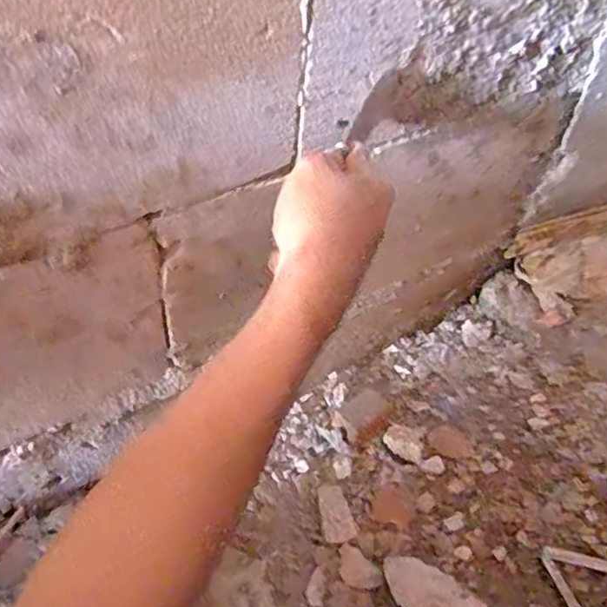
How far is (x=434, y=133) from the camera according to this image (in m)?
0.56

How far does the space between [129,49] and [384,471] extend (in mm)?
542

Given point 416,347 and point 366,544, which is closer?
point 366,544

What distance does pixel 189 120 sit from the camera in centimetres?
40.6

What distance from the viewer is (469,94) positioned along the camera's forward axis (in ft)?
1.81

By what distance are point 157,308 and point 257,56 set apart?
220 millimetres

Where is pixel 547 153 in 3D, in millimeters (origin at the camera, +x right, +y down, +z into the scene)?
(267, -164, 688)

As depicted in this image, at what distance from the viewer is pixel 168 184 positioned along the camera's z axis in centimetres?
42.9

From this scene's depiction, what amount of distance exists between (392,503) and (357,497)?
0.04 m

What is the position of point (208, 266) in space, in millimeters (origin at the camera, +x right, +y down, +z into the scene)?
(-81, -31, 515)

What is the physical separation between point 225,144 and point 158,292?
13.7 centimetres

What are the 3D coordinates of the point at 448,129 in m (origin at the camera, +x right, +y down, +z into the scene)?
(0.131, -0.157, 0.567)

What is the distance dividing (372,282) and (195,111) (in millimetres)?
309

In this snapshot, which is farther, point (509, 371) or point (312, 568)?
point (509, 371)

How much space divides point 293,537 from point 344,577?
6.8 centimetres

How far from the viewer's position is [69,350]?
0.49 meters

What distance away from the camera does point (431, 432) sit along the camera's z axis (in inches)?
29.85

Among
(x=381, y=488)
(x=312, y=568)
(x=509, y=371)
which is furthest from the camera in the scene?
(x=509, y=371)

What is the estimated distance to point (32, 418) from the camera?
519 mm

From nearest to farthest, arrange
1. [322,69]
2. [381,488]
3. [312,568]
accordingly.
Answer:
1. [322,69]
2. [312,568]
3. [381,488]

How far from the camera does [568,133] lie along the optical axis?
26.49 inches

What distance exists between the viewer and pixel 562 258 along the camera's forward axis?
0.83 meters

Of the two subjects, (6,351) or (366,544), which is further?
(366,544)
